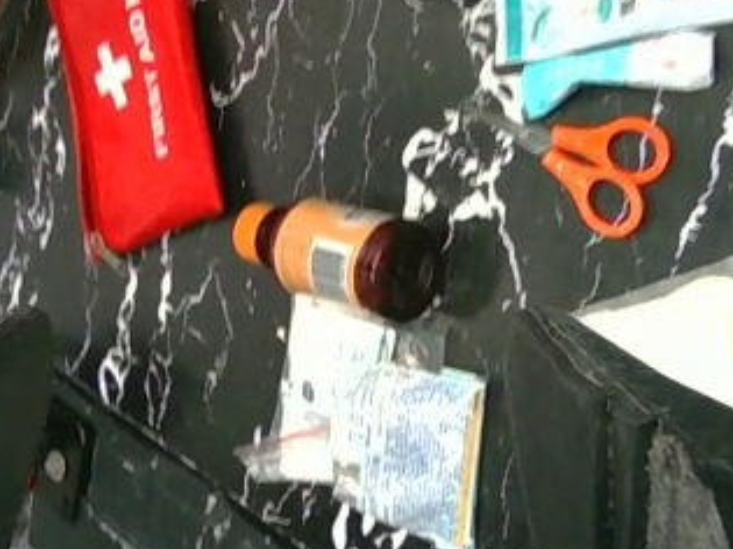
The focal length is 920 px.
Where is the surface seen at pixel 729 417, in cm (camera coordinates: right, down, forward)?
(3.8, 1.5, 9.8)

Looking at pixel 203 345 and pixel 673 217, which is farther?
pixel 203 345

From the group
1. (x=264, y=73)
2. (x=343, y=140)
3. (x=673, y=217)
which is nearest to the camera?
(x=673, y=217)

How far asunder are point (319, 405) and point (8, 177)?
0.343 metres

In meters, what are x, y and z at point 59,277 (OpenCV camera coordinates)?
(-0.204, 0.002, 0.601)

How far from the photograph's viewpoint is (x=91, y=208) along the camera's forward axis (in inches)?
21.70

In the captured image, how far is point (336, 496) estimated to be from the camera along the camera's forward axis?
1.365 ft

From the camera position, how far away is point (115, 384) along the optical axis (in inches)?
22.13

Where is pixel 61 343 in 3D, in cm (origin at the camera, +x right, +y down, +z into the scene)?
(-20.2, 4.5, 60.1)

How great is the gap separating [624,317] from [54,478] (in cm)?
41.4

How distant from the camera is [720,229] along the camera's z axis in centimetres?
32.0

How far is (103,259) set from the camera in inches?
22.31

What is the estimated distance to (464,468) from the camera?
0.384m

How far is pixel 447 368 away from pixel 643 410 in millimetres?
301

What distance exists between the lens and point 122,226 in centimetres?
52.5

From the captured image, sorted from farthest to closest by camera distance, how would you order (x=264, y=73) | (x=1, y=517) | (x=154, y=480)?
1. (x=154, y=480)
2. (x=264, y=73)
3. (x=1, y=517)

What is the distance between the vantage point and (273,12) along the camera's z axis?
1.506 ft

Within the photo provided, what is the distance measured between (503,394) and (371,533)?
10.3cm

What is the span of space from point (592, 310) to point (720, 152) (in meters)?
0.072

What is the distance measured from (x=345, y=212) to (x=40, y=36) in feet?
1.093

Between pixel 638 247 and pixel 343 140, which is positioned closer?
pixel 638 247

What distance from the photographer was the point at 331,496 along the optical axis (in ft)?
1.466

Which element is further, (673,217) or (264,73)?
(264,73)
